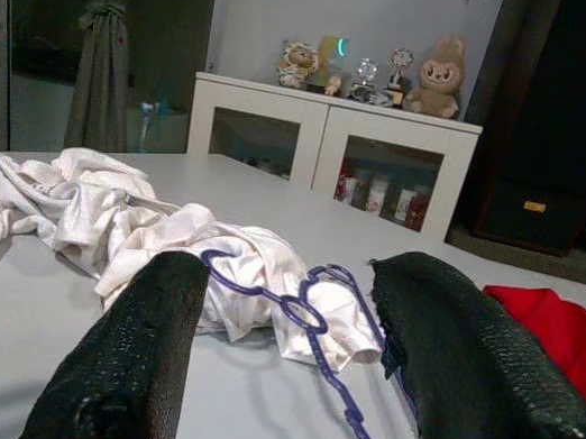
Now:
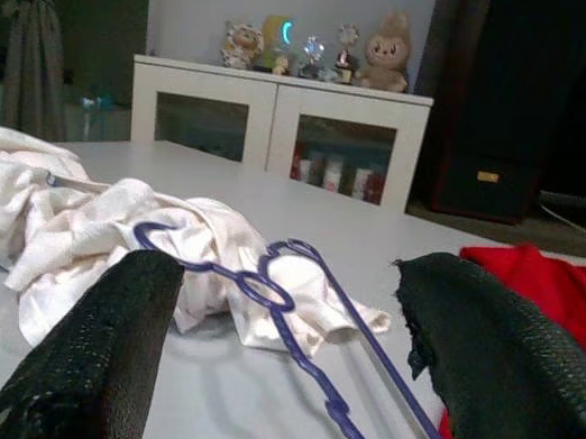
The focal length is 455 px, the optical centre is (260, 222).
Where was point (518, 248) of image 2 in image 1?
[539, 290]
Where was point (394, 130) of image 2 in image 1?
[441, 156]
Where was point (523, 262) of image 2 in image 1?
[541, 304]
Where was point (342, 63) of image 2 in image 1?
[395, 85]
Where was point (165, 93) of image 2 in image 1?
[222, 108]
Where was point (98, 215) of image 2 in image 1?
[166, 234]
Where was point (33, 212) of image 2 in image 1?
[115, 230]
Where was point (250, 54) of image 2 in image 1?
[305, 72]
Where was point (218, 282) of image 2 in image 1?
[265, 303]
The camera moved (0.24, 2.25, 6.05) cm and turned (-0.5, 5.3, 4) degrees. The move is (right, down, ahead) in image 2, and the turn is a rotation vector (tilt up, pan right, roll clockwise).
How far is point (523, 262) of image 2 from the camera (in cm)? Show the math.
Same point in image 1: (541, 304)
Lens distortion: small
Corrected for the turn = (541, 304) rotated by (0.5, -5.3, -4) degrees = (490, 279)
Shift in x = 490 − 523 = -33 px
Pixels from centre = 490 − 260 = 230 px
Depth = (focal length × move right − pixels from centre × move ahead) ÷ shift = (455 × 0.24 − 230 × 6.05) ÷ (-33) = (109.2 − 1391.5) ÷ (-33) = -1282.3 ÷ (-33) = 38.9 cm
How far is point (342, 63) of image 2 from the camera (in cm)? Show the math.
Same point in image 1: (395, 85)
Lens distortion: small
Corrected for the turn = (395, 85) rotated by (0.5, -5.3, -4) degrees = (341, 76)
Shift in y = 76 − 63 = 13 px
Pixels from centre = 76 − 222 = -146 px
Depth = (focal length × move down − pixels from centre × move ahead) ÷ shift = (455 × 2.25 − (-146) × 6.05) ÷ 13 = (1023.75 − (-883.3)) ÷ 13 = 1907.05 ÷ 13 = 146.7 cm
